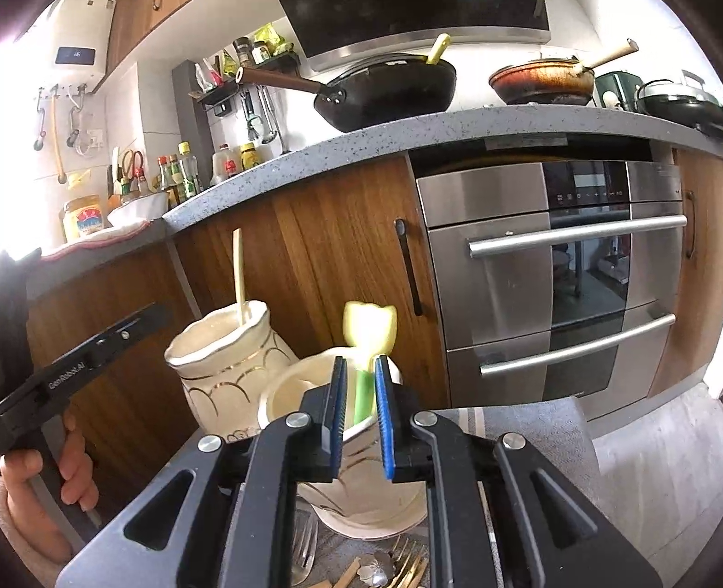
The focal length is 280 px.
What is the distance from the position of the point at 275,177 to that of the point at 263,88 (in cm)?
72.5

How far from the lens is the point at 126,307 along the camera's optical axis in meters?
0.361

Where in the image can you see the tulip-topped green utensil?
[369, 338]

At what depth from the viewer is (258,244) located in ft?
1.483

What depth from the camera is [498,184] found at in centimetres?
35.5

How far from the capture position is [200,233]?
462 millimetres

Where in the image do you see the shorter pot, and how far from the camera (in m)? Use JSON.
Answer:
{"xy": [288, 394], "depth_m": 0.161}

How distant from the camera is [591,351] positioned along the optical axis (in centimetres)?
37.7

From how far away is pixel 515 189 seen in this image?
353 mm

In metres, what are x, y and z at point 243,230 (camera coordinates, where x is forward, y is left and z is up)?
(0.446, 0.201, 0.108)

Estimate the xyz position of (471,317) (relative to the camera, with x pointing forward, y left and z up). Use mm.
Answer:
(442, -181, -39)

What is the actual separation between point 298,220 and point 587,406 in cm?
74.4

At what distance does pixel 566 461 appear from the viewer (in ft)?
0.485

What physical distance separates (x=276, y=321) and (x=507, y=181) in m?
0.457

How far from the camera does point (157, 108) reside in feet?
2.263

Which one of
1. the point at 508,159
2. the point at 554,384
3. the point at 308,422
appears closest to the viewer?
the point at 308,422

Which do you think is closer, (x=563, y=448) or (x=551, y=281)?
(x=563, y=448)

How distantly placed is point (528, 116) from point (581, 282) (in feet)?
0.943

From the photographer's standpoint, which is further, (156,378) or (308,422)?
(156,378)
